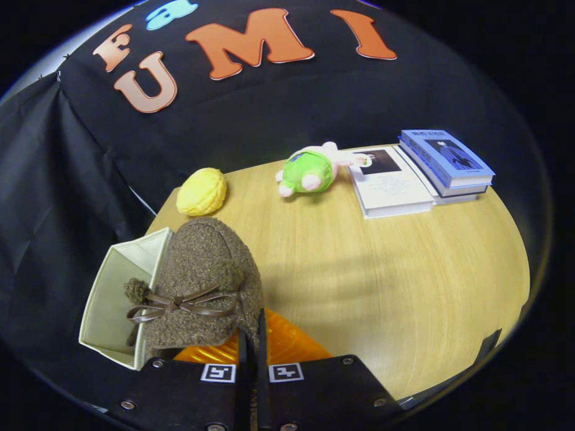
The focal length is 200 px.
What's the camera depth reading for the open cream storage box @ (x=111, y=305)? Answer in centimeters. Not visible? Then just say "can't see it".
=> 24.7 centimeters.
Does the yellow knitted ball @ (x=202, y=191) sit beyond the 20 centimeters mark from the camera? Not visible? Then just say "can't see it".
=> Yes.
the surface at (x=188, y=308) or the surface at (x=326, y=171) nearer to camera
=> The surface at (x=188, y=308).
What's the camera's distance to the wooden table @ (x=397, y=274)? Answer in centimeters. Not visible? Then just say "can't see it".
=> 30.2 centimeters.
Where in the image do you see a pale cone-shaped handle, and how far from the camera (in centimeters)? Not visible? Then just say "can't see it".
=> can't see it
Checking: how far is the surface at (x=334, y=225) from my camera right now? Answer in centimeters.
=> 42.6 centimeters.
